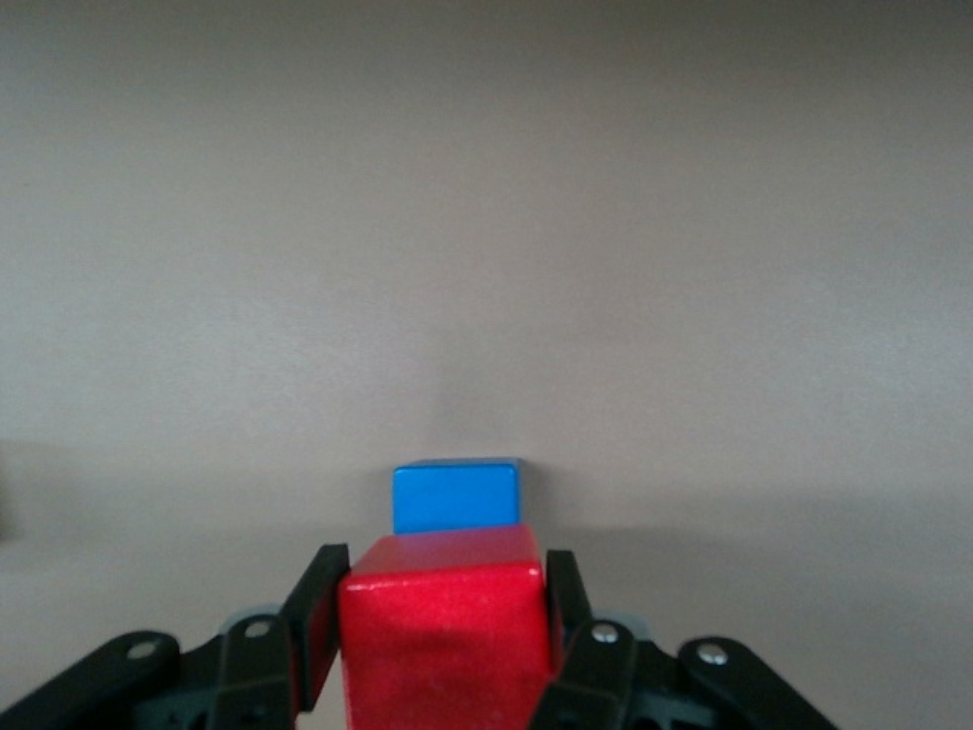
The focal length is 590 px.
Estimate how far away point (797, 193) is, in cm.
27.6
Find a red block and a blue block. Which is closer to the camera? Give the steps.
Red block: pixel (441, 645), depth ≈ 14.2 cm
Blue block: pixel (455, 495), depth ≈ 22.2 cm
Compare the depths: 14.2 < 22.2
Closer: red block
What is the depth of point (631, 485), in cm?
27.1
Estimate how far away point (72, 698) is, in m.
0.095
